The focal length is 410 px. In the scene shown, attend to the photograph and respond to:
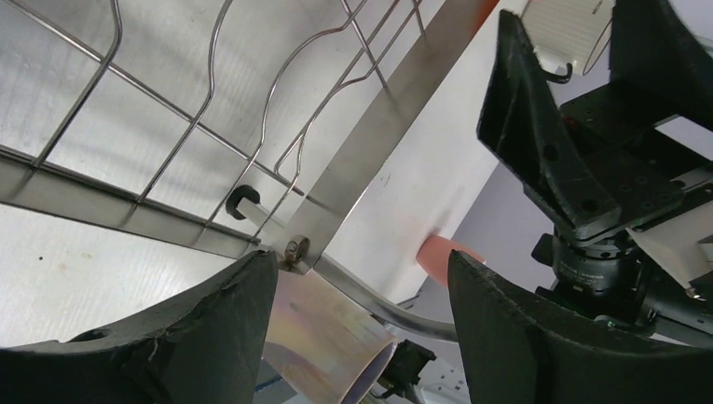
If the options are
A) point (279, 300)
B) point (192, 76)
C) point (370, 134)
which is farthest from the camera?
point (279, 300)

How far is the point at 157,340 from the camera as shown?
7.0 centimetres

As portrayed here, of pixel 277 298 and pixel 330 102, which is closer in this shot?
pixel 330 102

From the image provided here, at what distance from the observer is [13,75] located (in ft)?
0.466

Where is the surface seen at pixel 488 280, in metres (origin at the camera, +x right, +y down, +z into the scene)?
(0.035, 0.021, 0.106)

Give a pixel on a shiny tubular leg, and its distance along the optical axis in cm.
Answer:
(366,299), 21.4 cm

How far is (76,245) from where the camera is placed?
19.5 centimetres

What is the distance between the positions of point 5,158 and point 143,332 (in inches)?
3.09

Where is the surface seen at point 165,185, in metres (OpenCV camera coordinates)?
(-0.102, -0.009, 0.217)

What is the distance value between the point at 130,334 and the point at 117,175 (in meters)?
0.145

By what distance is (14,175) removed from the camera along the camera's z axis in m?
0.108

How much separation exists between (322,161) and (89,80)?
181 millimetres

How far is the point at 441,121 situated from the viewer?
0.473 metres

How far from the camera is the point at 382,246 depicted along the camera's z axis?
0.551m

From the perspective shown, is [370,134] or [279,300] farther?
[279,300]

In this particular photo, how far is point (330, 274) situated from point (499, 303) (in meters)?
0.143

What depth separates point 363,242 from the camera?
0.483m

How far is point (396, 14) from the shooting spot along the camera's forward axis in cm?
29.4
